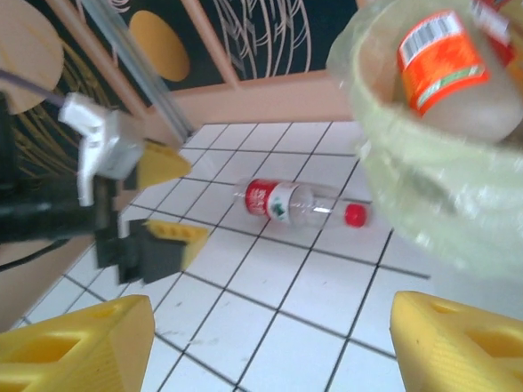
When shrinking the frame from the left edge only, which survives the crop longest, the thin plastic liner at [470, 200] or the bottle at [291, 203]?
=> the thin plastic liner
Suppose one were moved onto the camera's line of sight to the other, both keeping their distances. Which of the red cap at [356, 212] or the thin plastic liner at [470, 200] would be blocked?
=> the red cap
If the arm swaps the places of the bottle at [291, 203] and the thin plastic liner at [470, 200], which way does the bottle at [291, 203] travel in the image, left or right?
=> right
